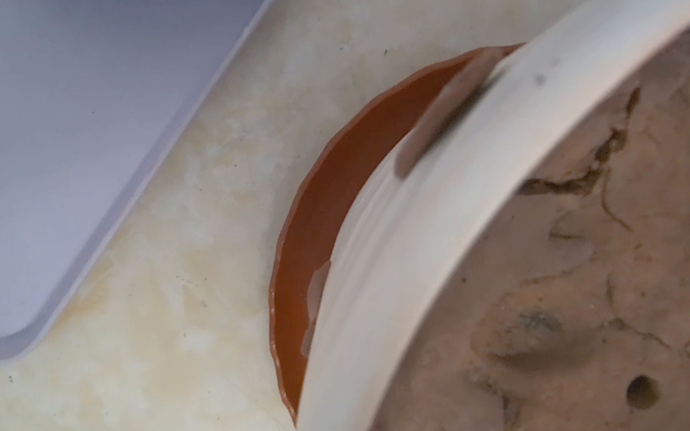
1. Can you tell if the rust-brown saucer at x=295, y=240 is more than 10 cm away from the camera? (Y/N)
Y
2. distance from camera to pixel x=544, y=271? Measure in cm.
11.2 cm
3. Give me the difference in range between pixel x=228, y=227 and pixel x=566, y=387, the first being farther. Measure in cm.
10.4 cm
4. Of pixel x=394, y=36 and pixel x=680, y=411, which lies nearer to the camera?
Pixel x=680, y=411
